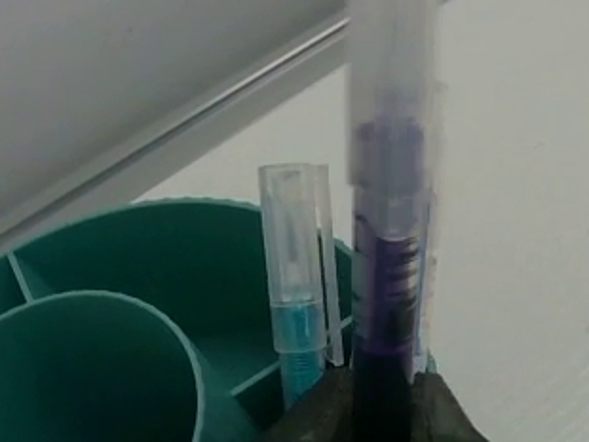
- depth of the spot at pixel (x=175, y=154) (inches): 14.7
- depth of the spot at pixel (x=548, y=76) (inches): 12.8
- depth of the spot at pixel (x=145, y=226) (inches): 8.2
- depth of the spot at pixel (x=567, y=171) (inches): 11.4
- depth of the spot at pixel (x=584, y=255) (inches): 10.4
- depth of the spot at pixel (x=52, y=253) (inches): 8.1
